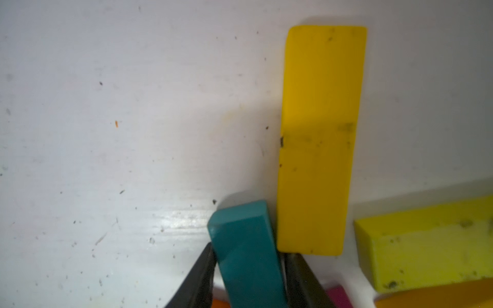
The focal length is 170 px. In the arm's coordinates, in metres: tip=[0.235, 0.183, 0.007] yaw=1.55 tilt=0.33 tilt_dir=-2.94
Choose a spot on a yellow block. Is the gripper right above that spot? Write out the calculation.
Yellow block: at (324, 60)
Where the gripper would land: (246, 251)
Offset right in the image ≈ 0.031 m
Offset up in the image ≈ 0.089 m
Image right, in the arm's axes = (cos(yaw), sin(yaw)) = (cos(1.55), sin(1.55)) = (0.021, 1.000)
Image up, in the arm's axes = (-sin(yaw), cos(yaw)) = (-1.000, 0.021)
Move = offset right * image right + offset up * image up = 0.031 * (0.021, 1.000) + 0.089 * (-1.000, 0.021) = (-0.088, 0.033) m
Goal = tip + move = (0.235, 0.183) + (-0.088, 0.033) = (0.147, 0.216) m
Distance to move = sqrt((-0.088)^2 + 0.033^2) = 0.094 m
Lined up (within 0.02 m)? 0.094 >= 0.02, so no
